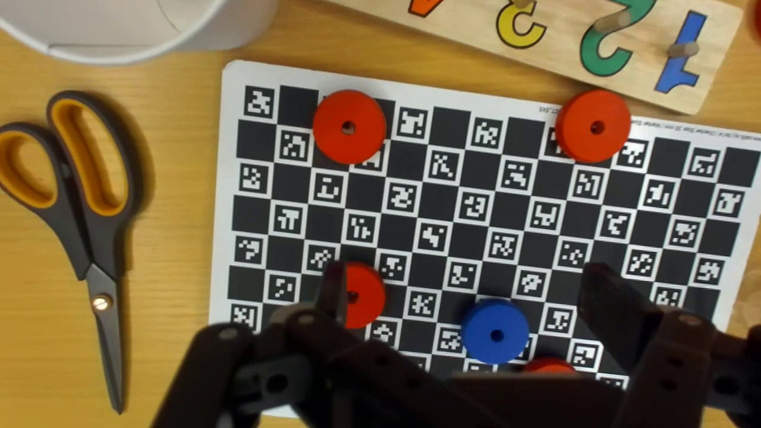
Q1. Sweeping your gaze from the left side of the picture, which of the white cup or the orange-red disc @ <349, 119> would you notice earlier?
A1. the white cup

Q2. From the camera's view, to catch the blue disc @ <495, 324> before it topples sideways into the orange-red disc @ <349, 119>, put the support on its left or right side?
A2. left

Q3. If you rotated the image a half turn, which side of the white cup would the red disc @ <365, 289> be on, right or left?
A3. left

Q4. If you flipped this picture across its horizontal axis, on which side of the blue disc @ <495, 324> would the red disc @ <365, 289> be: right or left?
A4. left

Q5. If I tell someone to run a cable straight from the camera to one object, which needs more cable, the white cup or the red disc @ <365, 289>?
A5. the red disc

